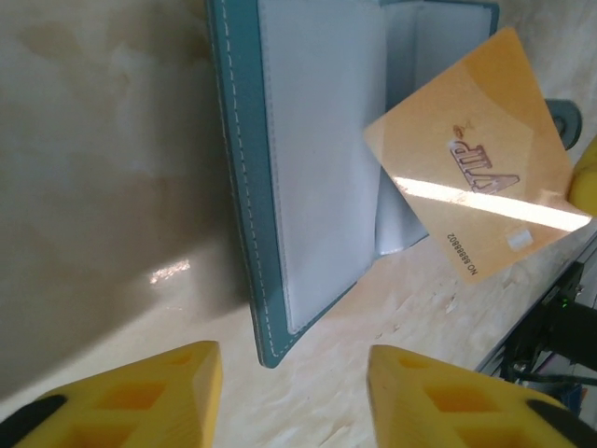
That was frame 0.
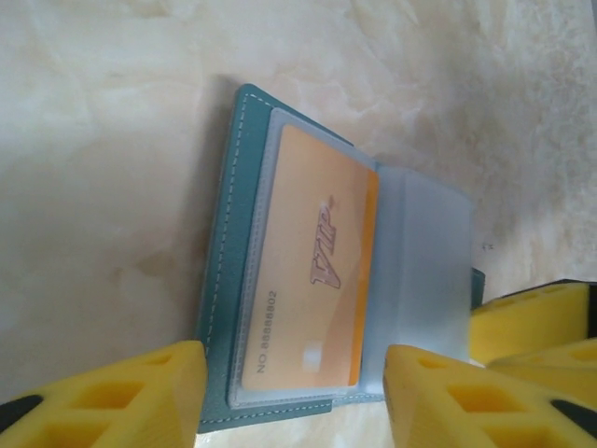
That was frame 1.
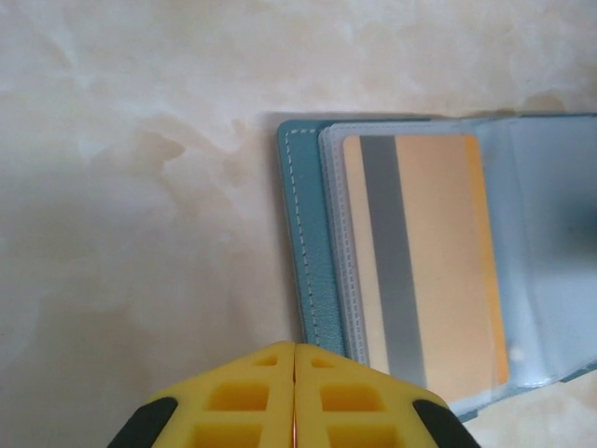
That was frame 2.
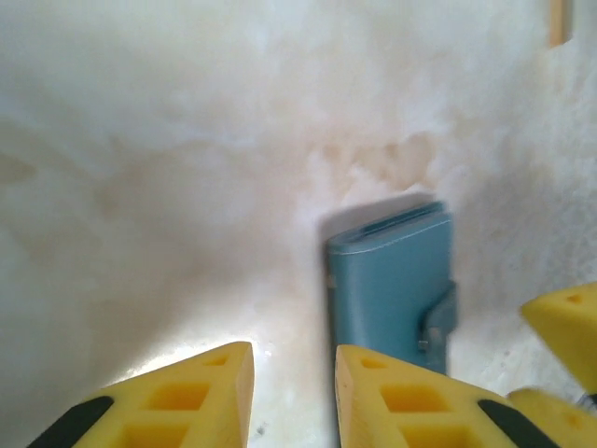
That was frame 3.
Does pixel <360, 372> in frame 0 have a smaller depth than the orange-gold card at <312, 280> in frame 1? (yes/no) no
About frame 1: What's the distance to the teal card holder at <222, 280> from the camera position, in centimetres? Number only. 11
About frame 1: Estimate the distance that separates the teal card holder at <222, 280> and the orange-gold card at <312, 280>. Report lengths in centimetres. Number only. 3
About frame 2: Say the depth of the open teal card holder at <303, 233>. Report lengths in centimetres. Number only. 11
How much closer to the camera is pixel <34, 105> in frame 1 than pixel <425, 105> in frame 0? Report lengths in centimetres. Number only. 3
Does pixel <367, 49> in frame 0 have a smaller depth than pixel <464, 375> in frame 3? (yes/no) yes
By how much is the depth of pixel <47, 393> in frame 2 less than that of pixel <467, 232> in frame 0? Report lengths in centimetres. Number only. 5
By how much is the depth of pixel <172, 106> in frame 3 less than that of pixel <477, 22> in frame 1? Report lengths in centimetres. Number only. 16
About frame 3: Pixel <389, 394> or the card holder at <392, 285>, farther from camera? card holder at <392, 285>
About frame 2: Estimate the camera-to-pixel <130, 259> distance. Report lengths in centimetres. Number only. 10
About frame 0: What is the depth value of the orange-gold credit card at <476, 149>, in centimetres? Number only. 13
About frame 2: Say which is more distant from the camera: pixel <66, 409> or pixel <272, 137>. pixel <272, 137>
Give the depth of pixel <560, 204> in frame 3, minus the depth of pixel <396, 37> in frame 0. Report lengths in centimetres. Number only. 20
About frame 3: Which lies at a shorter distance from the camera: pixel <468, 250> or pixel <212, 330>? pixel <212, 330>
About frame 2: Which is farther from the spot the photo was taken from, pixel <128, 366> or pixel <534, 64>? pixel <534, 64>
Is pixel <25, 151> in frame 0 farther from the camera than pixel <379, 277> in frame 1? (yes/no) no
